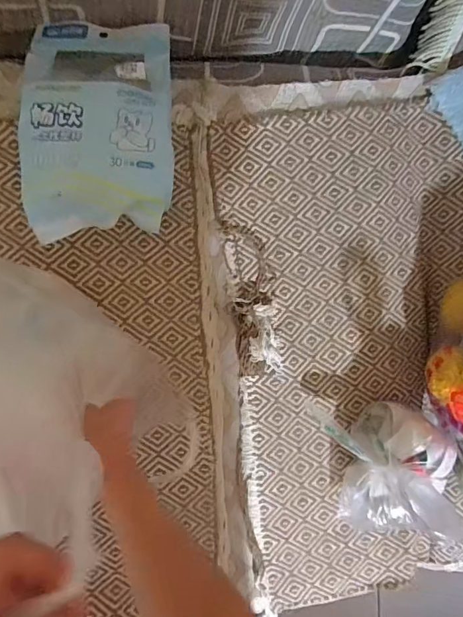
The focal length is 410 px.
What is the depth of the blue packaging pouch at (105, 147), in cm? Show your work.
Opposite edges: (61, 22), (61, 239)
Physical span ≈ 23.7 cm
Span in the image = 239 - 22 = 217 px
Depth = focal length · physical span / span in the image = 410 · 23.7 / 217 = 44.8 cm
